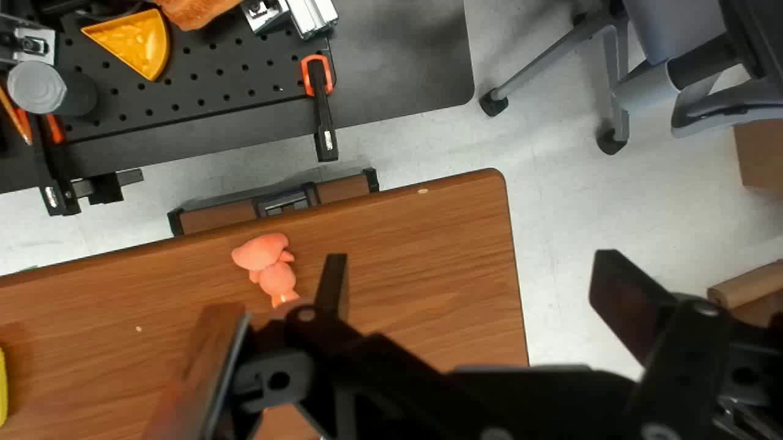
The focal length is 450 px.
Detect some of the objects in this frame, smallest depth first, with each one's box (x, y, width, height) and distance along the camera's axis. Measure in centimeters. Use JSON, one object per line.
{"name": "gray cylindrical container", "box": [7, 61, 90, 55], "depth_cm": 37.1}
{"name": "silver metal bracket", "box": [0, 13, 56, 53], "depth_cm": 39.9}
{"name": "yellow object", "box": [81, 9, 88, 72], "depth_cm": 41.6}
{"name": "orange toy figurine", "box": [231, 233, 69, 74], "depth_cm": 42.4}
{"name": "orange and black clamp", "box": [301, 54, 38, 108], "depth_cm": 44.2}

